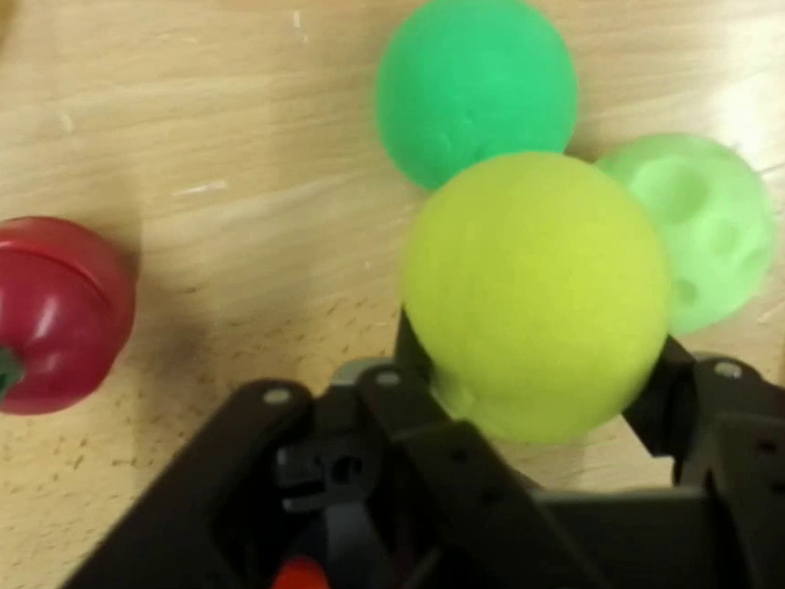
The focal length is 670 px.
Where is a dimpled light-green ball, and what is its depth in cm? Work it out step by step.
Pixel: (700, 230)
Edges: (662, 134), (740, 307)
Size in pixels = √((740 - 662)² + (307 - 134)²) = 190 px
Physical size ≈ 5.8 cm
Distance from the camera = focal length · physical size / size in pixels = 670 · 5.8 / 190 = 20.5 cm
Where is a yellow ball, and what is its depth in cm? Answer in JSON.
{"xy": [536, 284], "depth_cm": 12.9}
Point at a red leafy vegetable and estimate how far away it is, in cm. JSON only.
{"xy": [38, 311], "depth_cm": 17.5}
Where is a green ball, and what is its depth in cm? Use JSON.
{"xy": [475, 89], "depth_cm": 17.5}
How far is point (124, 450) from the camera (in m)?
0.243
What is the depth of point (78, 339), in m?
0.183
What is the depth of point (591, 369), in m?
0.133
